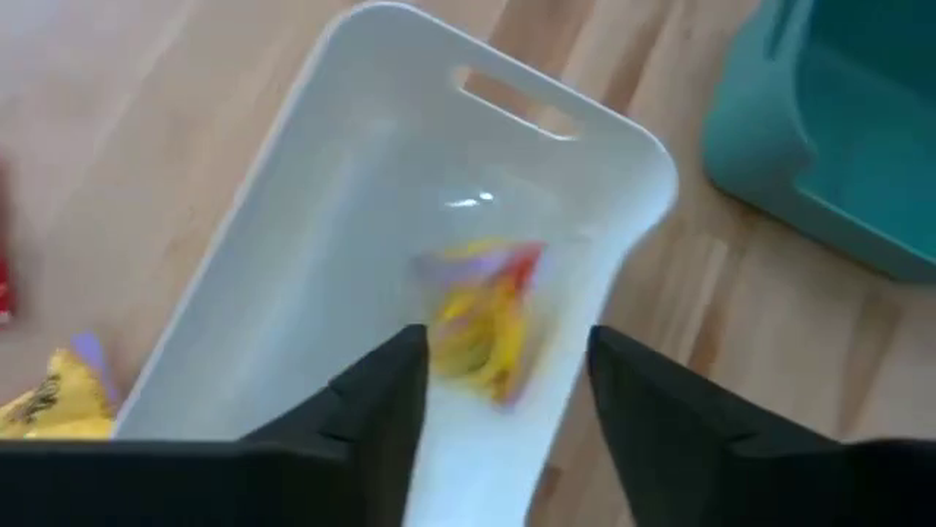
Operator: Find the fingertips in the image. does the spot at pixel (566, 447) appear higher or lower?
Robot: lower
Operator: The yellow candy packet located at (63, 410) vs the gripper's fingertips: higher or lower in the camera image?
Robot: lower
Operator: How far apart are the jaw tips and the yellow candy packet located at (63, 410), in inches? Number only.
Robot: 8.1
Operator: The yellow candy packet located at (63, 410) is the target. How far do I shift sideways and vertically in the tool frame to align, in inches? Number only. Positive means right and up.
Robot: [-7.1, -2.7]
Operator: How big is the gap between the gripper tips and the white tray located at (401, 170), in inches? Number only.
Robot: 6.0
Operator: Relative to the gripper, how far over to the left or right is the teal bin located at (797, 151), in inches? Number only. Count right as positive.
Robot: +5.1
